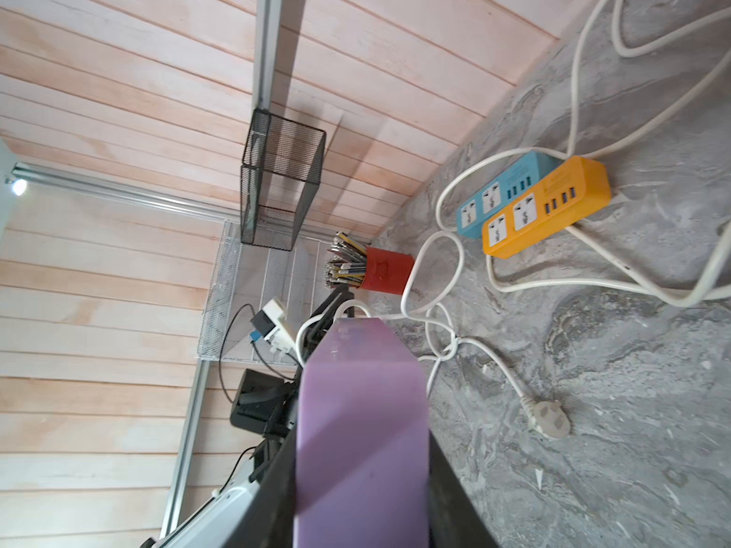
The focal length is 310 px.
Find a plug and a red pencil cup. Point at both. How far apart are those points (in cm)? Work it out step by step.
Plug: pixel (550, 421), depth ~ 32.7 cm
Red pencil cup: pixel (388, 265), depth ~ 66.9 cm
Gap in the image plane ~ 20.8 cm
Depth gap = 66.9 - 32.7 = 34.2 cm
Straight-line distance = sqrt(gap in the image plane**2 + depth gap**2) = sqrt(20.8**2 + 34.2**2) = 40.0 cm
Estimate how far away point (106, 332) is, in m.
0.76
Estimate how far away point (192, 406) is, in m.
0.76
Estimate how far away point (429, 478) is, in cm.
7.6
